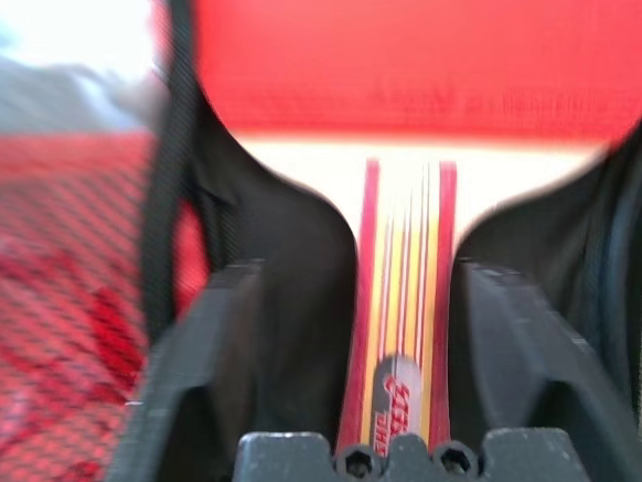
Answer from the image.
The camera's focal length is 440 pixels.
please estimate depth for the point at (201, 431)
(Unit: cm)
6.3cm
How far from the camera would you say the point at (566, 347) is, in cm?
6.6cm
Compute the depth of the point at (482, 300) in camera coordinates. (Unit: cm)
8.4cm
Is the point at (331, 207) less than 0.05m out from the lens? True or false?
False
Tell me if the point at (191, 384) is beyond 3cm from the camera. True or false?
True
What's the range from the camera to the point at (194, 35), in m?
0.139m
